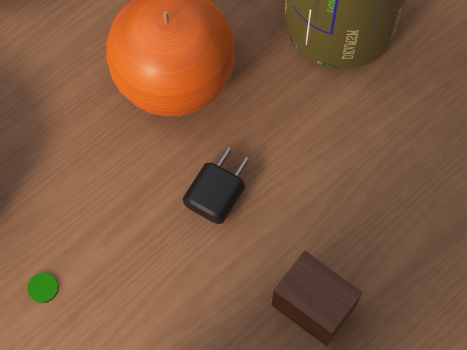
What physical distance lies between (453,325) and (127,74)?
24.4cm

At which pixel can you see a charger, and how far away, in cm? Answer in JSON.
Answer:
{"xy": [215, 190], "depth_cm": 59.5}

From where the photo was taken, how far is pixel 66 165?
619mm

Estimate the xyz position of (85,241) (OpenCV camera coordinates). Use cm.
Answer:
(-9.1, 4.1, 60.1)

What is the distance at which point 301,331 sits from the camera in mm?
579

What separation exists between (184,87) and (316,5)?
0.09 meters

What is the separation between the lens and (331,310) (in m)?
0.55

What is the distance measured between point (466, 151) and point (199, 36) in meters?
0.19

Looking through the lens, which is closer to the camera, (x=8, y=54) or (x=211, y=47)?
(x=211, y=47)

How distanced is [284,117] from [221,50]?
0.236 feet

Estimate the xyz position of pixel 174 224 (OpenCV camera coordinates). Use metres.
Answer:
(-0.037, 0.030, 0.604)

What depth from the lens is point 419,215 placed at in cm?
60.5

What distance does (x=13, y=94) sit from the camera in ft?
2.09

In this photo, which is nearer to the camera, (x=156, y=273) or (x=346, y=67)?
(x=156, y=273)

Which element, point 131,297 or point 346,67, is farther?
point 346,67

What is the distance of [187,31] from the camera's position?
1.876 ft

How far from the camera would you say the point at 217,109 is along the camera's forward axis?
63.2cm

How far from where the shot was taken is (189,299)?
1.925ft
